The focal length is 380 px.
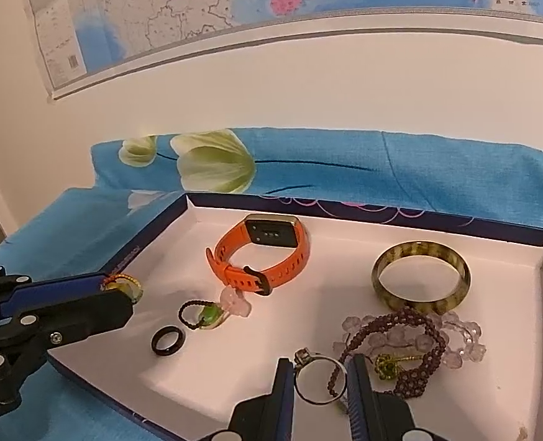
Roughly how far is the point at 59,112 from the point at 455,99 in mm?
646

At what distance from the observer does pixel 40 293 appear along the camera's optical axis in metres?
0.16

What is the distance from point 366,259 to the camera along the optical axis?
25.0 centimetres

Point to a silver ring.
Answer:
[315, 381]

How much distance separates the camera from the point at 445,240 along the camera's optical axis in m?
0.23

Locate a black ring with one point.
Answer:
(164, 341)

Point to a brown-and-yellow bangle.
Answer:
[421,278]

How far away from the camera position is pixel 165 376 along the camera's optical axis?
8.12 inches

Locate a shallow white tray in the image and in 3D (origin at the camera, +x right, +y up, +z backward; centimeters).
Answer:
(502, 405), at (10.9, -8.6, -14.0)

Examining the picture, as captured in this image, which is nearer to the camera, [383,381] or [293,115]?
[383,381]

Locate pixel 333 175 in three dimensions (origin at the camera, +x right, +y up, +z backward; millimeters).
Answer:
(57, 42, -349)

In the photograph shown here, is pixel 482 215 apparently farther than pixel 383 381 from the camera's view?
Yes

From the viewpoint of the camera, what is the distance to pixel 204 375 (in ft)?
0.66

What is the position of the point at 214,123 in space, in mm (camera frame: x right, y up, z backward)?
(-67, 113, -434)

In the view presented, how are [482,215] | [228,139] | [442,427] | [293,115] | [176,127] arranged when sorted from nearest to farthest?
1. [442,427]
2. [482,215]
3. [293,115]
4. [228,139]
5. [176,127]

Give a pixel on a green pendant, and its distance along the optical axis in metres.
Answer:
(205, 315), 0.230 metres

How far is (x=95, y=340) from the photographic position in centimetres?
24.4

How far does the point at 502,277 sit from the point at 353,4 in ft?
0.80

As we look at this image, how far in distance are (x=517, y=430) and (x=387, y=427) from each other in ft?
0.35

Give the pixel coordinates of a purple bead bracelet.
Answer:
(409,350)

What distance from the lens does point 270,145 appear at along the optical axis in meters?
0.38

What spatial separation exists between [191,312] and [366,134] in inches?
8.37

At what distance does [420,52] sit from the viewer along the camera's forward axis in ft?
0.90
